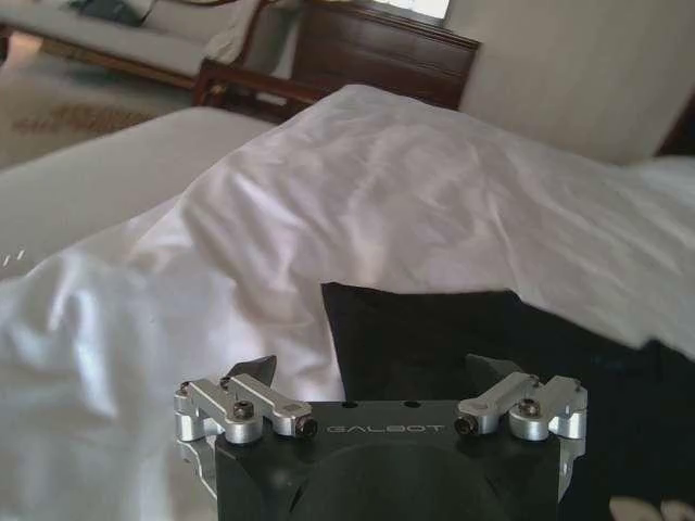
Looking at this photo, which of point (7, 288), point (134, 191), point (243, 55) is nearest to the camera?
point (7, 288)

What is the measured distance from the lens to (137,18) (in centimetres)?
307.3

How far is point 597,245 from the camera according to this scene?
2.103ft

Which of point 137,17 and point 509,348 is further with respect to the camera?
point 137,17

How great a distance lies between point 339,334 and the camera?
12.42 inches

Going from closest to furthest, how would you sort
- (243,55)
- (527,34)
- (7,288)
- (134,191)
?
(7,288) → (134,191) → (243,55) → (527,34)

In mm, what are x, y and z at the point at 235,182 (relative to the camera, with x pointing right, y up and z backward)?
(-139, 102, -520)

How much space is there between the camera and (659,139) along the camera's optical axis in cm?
313.3

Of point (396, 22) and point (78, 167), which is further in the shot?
point (396, 22)

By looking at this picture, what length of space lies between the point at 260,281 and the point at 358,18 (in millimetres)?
2778

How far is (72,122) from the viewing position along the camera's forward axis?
2237mm

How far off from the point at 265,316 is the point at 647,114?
3707 millimetres

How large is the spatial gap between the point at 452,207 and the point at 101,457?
518 mm

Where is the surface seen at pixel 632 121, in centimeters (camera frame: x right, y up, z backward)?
(207.1, 106.8, -310.8)

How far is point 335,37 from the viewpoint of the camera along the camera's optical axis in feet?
8.939

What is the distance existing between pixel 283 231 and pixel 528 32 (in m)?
3.250

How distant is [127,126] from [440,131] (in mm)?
2011

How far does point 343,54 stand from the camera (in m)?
2.762

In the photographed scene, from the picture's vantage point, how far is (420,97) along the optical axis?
282.5cm

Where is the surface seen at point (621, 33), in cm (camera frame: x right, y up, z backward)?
(184.1, 158.2, -287.3)

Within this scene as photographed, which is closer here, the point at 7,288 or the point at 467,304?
the point at 7,288

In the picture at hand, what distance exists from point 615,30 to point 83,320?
3.649m

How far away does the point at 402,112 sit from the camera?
1214 millimetres
